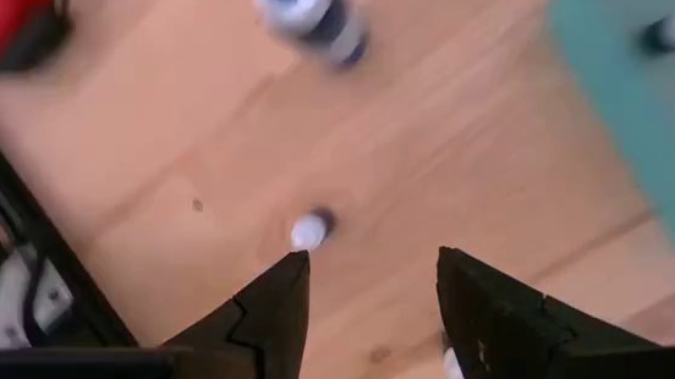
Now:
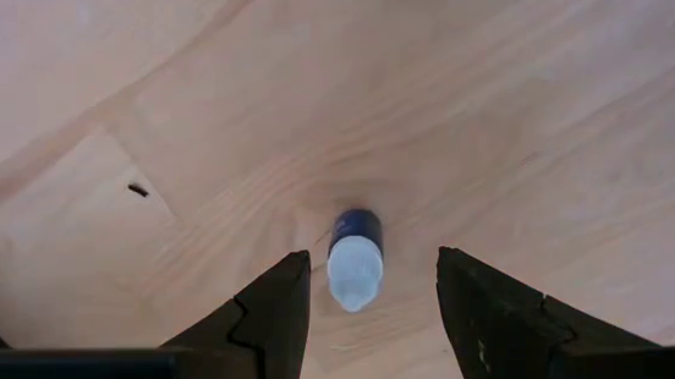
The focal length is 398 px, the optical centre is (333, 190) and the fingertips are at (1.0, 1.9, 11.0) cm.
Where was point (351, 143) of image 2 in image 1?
[316, 168]
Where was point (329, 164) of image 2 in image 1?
[306, 181]
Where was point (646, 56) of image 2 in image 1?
[464, 110]
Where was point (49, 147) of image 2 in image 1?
[151, 183]
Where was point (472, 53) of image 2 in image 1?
[373, 115]
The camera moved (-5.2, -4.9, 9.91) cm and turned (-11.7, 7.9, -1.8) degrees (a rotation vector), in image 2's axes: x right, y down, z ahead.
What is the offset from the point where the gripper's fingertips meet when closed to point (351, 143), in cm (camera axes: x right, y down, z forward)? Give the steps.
In image 1: (316, 168)
Lens distortion: small
Without the rotation = (316, 168) rotated by (11.7, -7.9, 1.8) degrees = (261, 82)
Parallax in x = 261 - 351 = -90 px
Pixels from centre = 261 - 333 = -72 px
Depth = (focal length * move right - pixels from centre * move ahead) / parallax = (398 * (-5.2) - (-72) * 9.91) / (-90) = (-2069.6 - (-713.52)) / (-90) = -1356.08 / (-90) = 15.1 cm
Right of the camera = (x - centre x) * depth / focal length = (351 - 333) * 15.1 / 398 = 0.7 cm
Down from the camera = (y - centre y) * depth / focal length = (143 - 190) * 15.1 / 398 = -1.8 cm
From the fingertips = (right, down, depth) - fingertips = (0.7, -1.8, 15.1) - (1.0, 1.9, 11.0) = (-0.3, -3.7, 4.1) cm
Between the fingers? no
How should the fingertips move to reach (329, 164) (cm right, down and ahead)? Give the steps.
In image 1: (306, 181)
Lens distortion: small
Without the rotation = (306, 181) rotated by (11.7, -7.9, 1.8) degrees = (250, 95)
Parallax in x = 250 - 329 = -79 px
Pixels from centre = 250 - 333 = -83 px
Depth = (focal length * move right - pixels from centre * move ahead) / parallax = (398 * (-5.2) - (-83) * 9.91) / (-79) = (-2069.6 - (-822.53)) / (-79) = -1247.07 / (-79) = 15.8 cm
Right of the camera = (x - centre x) * depth / focal length = (329 - 333) * 15.8 / 398 = -0.2 cm
Down from the camera = (y - centre y) * depth / focal length = (164 - 190) * 15.8 / 398 = -1.0 cm
From the fingertips = (right, down, depth) - fingertips = (-0.2, -1.0, 15.8) - (1.0, 1.9, 11.0) = (-1.2, -2.9, 4.8) cm
Between the fingers? no
